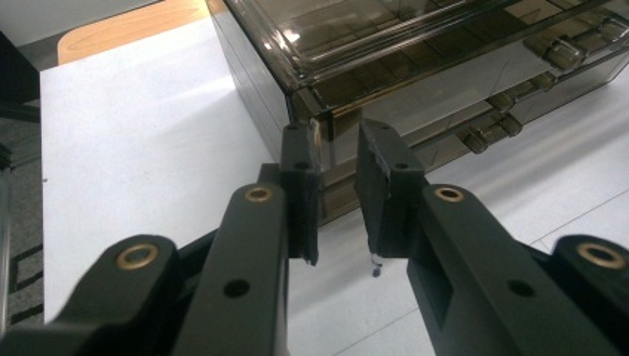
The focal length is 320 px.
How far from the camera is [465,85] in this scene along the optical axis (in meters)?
0.136

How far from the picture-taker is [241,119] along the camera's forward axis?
0.228 metres

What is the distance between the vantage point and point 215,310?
0.048 m

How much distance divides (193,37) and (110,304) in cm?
28.5

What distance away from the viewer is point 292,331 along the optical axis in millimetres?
154

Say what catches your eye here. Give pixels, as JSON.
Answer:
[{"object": "box", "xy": [414, 60]}]

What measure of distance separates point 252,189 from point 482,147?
15.1 cm

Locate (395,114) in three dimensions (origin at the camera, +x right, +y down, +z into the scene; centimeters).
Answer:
(3.1, -2.4, 12.3)

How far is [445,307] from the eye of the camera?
0.065 metres

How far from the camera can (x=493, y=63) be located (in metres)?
0.132

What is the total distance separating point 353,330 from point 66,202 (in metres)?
0.189

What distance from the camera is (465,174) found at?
0.193 metres

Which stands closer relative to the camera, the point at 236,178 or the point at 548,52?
the point at 548,52

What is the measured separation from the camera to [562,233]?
17.0 cm

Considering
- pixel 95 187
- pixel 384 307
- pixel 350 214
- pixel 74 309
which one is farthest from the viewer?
pixel 95 187

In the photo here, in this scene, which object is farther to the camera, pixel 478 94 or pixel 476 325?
pixel 478 94

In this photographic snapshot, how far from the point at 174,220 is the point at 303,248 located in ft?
0.418

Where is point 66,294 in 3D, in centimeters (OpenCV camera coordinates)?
(-13.2, 6.2, 17.0)
